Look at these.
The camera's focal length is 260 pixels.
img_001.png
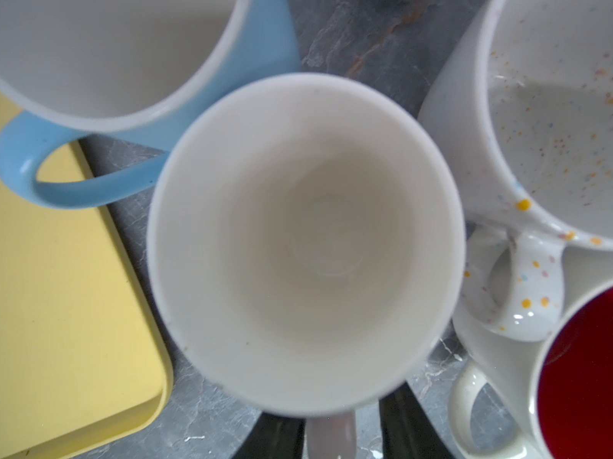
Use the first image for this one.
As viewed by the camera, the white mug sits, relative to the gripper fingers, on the right.
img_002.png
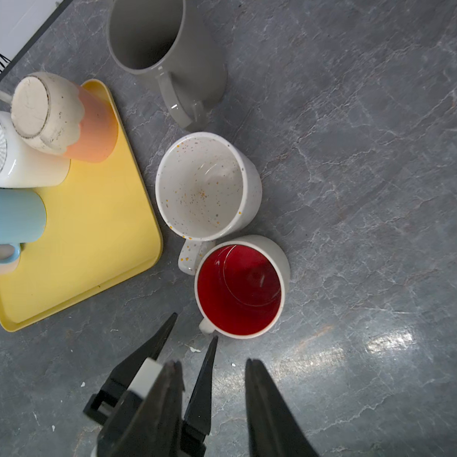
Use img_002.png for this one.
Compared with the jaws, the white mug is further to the left in the image.
